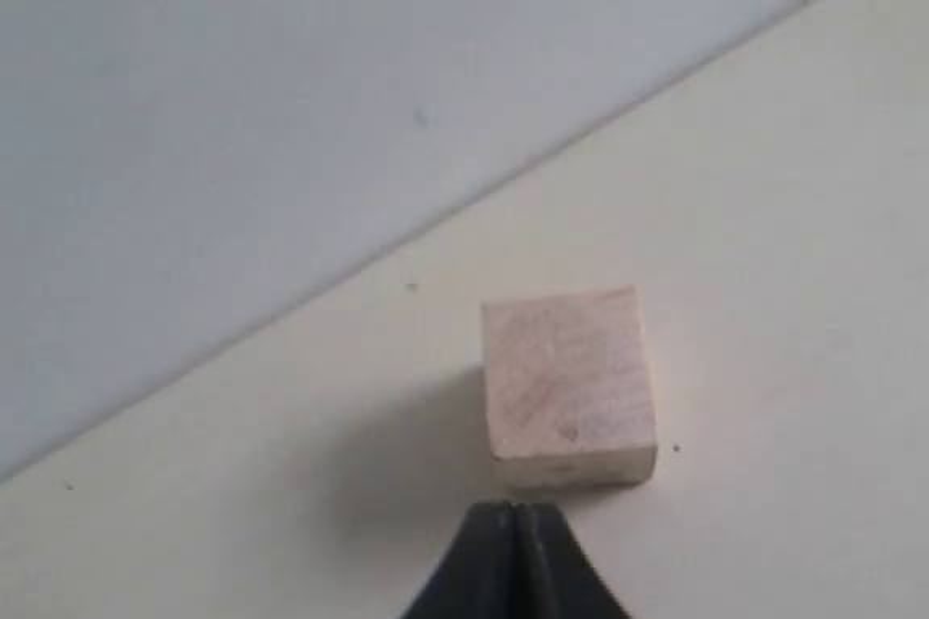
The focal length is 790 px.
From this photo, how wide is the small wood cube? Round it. 4 cm
